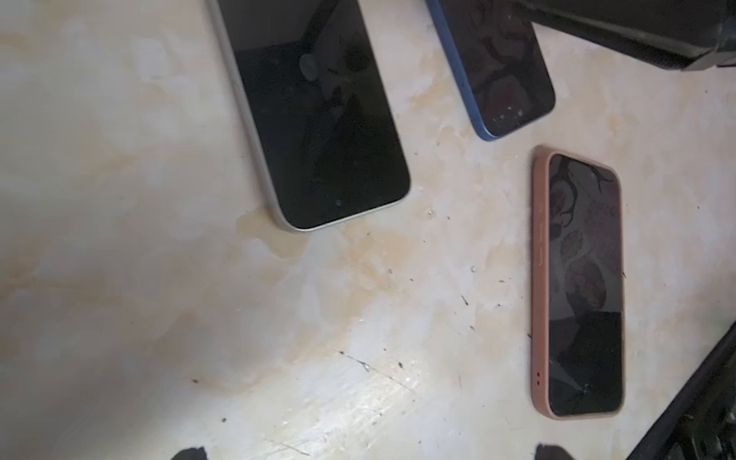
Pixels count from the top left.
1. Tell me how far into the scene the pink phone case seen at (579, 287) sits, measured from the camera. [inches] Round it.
approx. 10 inches
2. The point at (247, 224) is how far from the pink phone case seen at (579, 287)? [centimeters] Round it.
approx. 21 centimeters
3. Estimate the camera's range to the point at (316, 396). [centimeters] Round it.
approx. 18 centimeters
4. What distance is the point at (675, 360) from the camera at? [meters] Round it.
approx. 0.32 meters
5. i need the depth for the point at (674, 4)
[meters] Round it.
approx. 0.13 meters
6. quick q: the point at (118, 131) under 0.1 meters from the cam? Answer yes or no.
no
